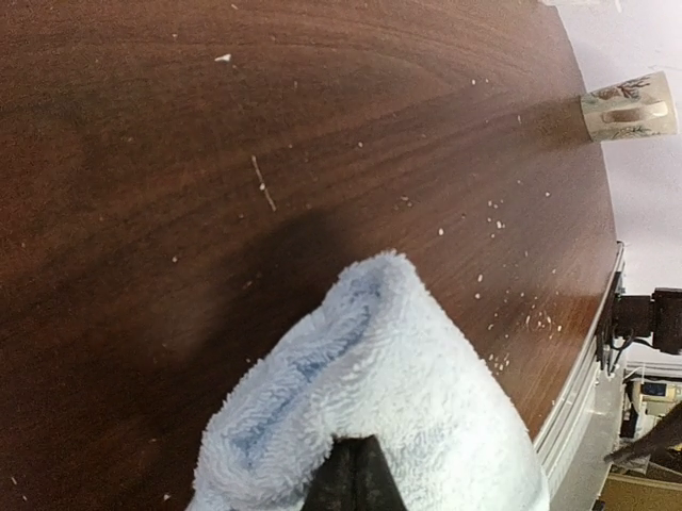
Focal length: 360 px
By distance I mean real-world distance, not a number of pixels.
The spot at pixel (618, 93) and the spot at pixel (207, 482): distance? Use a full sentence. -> The Euclidean distance from the spot at pixel (618, 93) to the spot at pixel (207, 482) measures 57.0 centimeters.
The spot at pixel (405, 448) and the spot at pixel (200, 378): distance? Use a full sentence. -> The Euclidean distance from the spot at pixel (405, 448) to the spot at pixel (200, 378) measures 6.0 centimeters.
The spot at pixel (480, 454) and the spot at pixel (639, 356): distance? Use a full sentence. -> The Euclidean distance from the spot at pixel (480, 454) to the spot at pixel (639, 356) measures 75.6 centimeters.
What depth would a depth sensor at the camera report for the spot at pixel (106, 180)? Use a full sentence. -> Looking through the camera, the spot at pixel (106, 180) is about 7.6 centimeters away.
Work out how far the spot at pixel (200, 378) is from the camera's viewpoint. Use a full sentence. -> From where the picture was taken, the spot at pixel (200, 378) is about 9.2 centimeters away.
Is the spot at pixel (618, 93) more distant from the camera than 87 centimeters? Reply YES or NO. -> NO.
